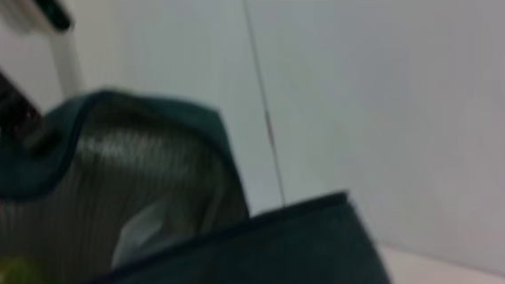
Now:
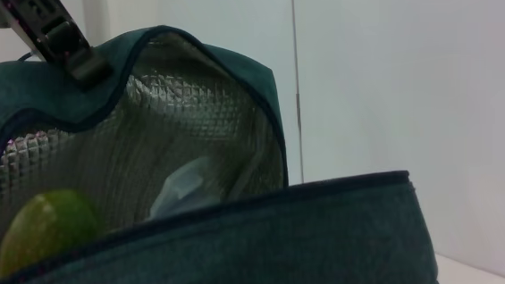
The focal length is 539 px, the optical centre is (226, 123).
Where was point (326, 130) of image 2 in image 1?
[297, 146]
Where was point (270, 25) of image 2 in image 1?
[230, 50]
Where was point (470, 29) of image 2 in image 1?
[414, 38]
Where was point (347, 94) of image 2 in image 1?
[310, 109]
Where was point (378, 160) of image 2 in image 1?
[349, 170]
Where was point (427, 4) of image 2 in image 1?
[371, 17]
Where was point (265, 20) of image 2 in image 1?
[225, 46]
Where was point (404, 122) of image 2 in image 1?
[367, 132]
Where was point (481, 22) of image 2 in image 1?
[422, 30]
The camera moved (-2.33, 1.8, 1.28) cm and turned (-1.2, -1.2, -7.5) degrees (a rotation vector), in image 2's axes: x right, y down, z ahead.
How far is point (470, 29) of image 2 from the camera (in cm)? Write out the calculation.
Same point in image 1: (414, 38)
Lens distortion: small
Without the rotation = (414, 38) rotated by (1.2, 1.2, 7.5) degrees = (438, 52)
Parallax in x = 438 − 470 = -32 px
Pixels from centre = 438 − 226 = 212 px
Depth = (focal length × move right − pixels from centre × move ahead) / parallax = (539 × (-2.33) − 212 × 1.28) / (-32) = (-1255.87 − 271.36) / (-32) = -1527.23 / (-32) = 47.7 cm
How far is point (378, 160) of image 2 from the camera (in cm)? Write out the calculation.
Same point in image 1: (349, 170)
Lens distortion: small
Without the rotation = (349, 170) rotated by (1.2, 1.2, 7.5) degrees = (354, 175)
Parallax in x = 354 − 378 = -24 px
Pixels from centre = 354 − 226 = 128 px
Depth = (focal length × move right − pixels from centre × move ahead) / parallax = (539 × (-2.33) − 128 × 1.28) / (-24) = (-1255.87 − 163.84) / (-24) = -1419.71 / (-24) = 59.2 cm
